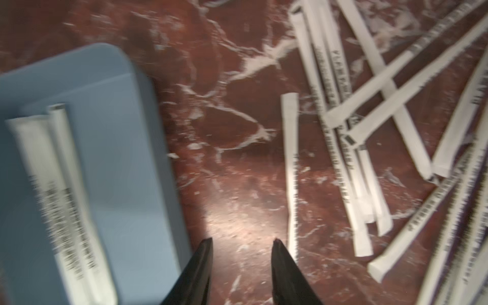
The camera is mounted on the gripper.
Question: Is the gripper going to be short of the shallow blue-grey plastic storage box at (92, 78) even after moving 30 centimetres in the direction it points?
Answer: No

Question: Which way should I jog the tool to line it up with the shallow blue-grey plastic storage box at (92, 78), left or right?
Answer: left

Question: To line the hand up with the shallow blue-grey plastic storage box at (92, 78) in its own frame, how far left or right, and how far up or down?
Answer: 15.5 centimetres left / 7.1 centimetres up

